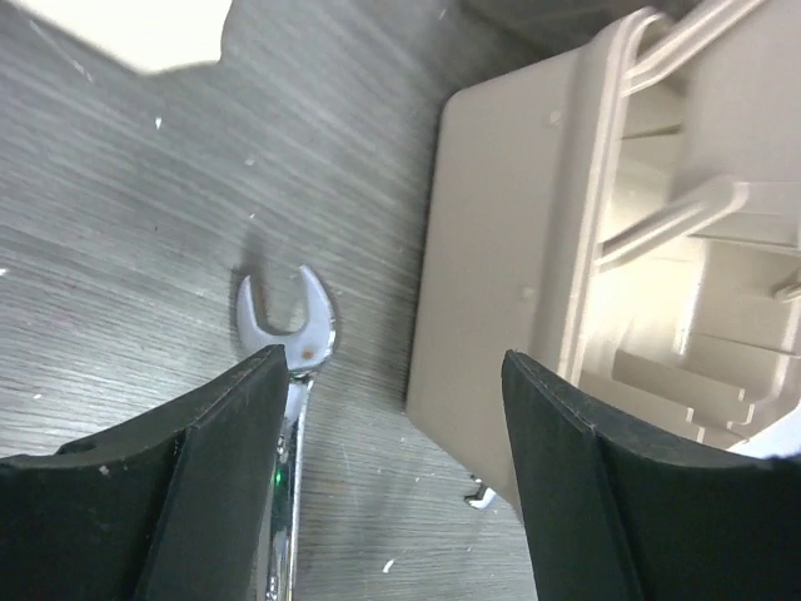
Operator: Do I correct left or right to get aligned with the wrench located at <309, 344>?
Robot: left
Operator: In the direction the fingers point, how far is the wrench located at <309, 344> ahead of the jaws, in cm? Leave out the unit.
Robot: 5
